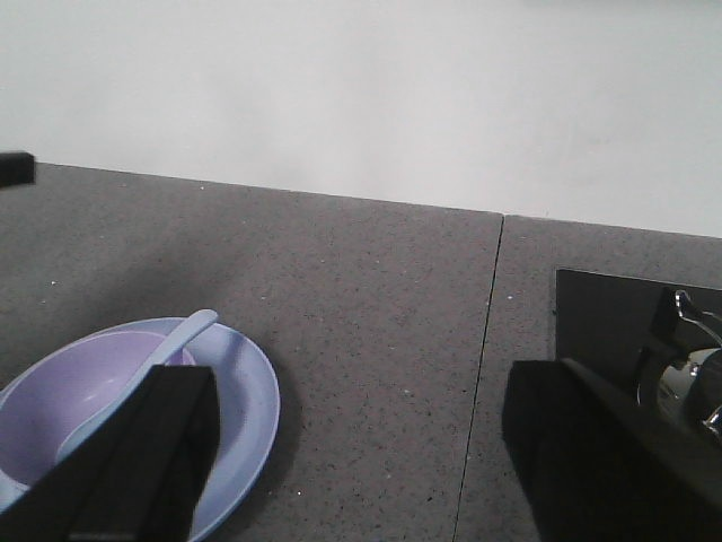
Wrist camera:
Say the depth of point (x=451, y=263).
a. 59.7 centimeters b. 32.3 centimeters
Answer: a
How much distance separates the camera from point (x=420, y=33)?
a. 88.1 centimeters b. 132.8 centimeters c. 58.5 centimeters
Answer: c
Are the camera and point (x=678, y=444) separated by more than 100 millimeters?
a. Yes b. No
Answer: b
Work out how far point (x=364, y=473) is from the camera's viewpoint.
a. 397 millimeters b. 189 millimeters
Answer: a
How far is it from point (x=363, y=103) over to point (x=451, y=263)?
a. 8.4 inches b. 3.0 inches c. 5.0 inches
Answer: a
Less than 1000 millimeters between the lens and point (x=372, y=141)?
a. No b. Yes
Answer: b
